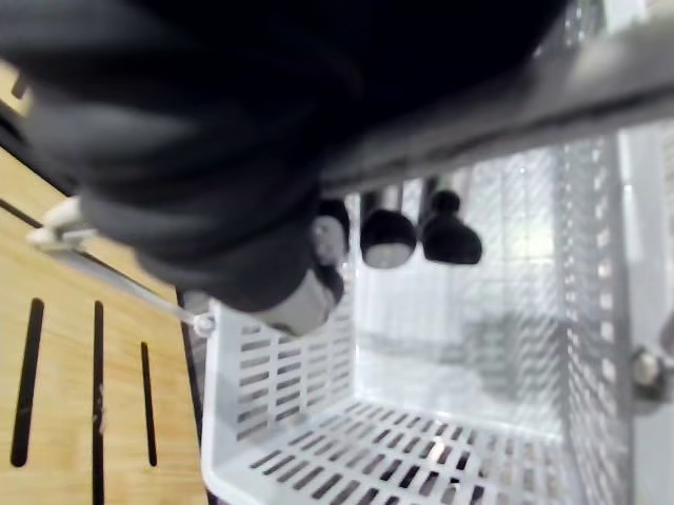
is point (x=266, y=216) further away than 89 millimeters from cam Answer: nope
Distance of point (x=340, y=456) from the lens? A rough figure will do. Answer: 261 millimeters
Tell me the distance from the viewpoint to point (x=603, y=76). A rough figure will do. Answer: 43 millimeters
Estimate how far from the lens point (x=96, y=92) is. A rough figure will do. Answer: 42 millimeters
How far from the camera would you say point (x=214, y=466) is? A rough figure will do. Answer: 242 millimeters
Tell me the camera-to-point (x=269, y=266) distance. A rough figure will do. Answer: 69 millimeters
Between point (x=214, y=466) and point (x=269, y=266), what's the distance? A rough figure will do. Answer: 243 millimeters
